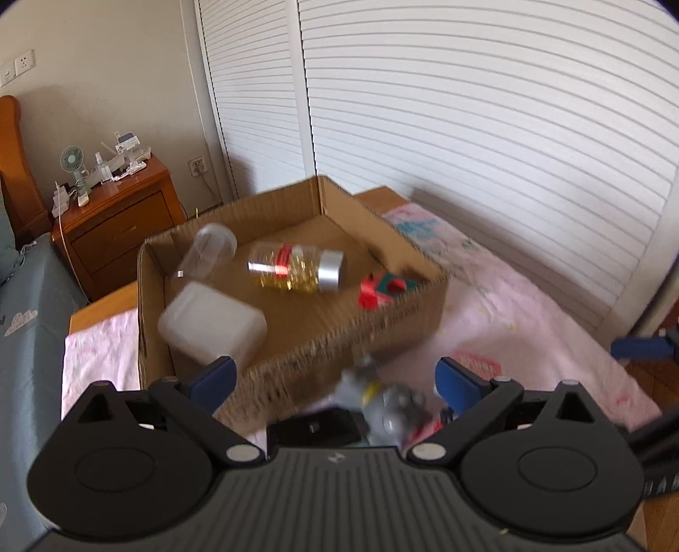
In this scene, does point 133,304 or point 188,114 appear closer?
point 133,304

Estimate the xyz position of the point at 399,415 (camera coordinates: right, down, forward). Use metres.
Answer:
(0.044, 0.089, 0.200)

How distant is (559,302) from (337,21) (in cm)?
66.4

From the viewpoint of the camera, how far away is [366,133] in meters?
0.60

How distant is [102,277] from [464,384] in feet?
3.90

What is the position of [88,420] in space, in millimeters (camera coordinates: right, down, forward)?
(-67, 36, 60)

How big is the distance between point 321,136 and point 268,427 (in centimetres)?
67.4

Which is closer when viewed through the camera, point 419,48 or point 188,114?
point 419,48

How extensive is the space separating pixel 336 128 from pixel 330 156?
8.3 cm

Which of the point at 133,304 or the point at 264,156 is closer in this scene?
the point at 133,304

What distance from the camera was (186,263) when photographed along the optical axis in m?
0.30

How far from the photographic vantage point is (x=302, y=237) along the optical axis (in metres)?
0.41

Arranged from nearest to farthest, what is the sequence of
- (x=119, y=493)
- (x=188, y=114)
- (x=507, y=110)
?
1. (x=119, y=493)
2. (x=507, y=110)
3. (x=188, y=114)

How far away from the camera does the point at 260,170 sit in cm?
113.7

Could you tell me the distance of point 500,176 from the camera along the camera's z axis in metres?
0.42

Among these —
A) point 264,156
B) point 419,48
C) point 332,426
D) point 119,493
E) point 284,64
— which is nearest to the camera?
point 119,493

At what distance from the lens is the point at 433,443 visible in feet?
0.20

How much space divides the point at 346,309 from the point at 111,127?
131.8 cm

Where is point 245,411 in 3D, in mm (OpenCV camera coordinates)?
(-65, 91, 210)

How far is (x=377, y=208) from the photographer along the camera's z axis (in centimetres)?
46.9

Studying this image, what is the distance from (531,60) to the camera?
10.81 inches

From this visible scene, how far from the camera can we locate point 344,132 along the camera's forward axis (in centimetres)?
64.1

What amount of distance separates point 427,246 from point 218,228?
25.7 cm
